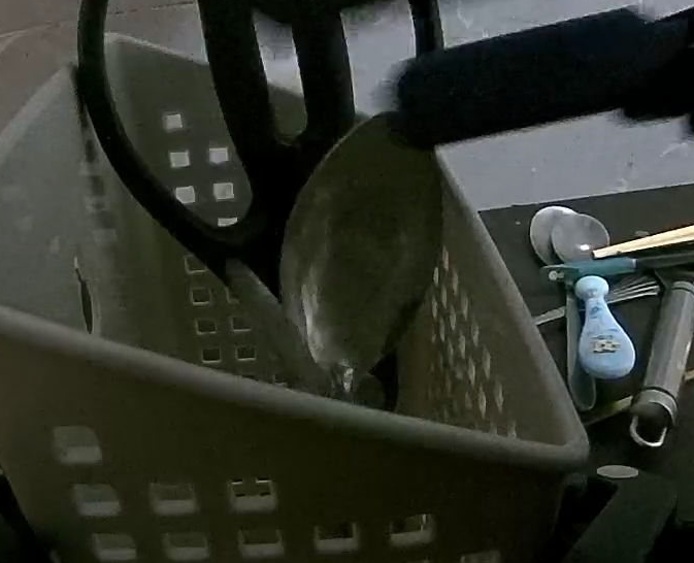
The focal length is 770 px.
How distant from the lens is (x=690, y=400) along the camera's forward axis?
0.997 feet

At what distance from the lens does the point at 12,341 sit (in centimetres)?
8.4

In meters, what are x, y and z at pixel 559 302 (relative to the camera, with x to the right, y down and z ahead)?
(0.102, 0.010, 0.364)

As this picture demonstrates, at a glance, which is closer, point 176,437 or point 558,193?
point 176,437

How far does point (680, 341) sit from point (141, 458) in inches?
11.11

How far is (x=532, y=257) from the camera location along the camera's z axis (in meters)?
0.40

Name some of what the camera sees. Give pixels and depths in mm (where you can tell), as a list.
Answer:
- grey perforated basket [252, 471]: 94 mm
- large metal spoon [360, 255]
- blue-handled utensil [602, 337]: 316 mm

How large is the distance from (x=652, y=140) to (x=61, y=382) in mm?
437

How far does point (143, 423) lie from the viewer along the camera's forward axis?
3.55 inches

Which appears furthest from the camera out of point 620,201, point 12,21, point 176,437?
point 620,201

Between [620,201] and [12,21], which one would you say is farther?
[620,201]

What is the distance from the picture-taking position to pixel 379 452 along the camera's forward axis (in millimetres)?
92

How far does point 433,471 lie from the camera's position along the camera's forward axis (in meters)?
0.09

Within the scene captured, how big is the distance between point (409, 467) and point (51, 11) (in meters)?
0.34

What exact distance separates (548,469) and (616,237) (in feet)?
1.13

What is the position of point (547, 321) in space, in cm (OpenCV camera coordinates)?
(9.2, 1.9, 35.1)

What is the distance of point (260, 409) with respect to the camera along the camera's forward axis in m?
0.09

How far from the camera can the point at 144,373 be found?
0.284 feet
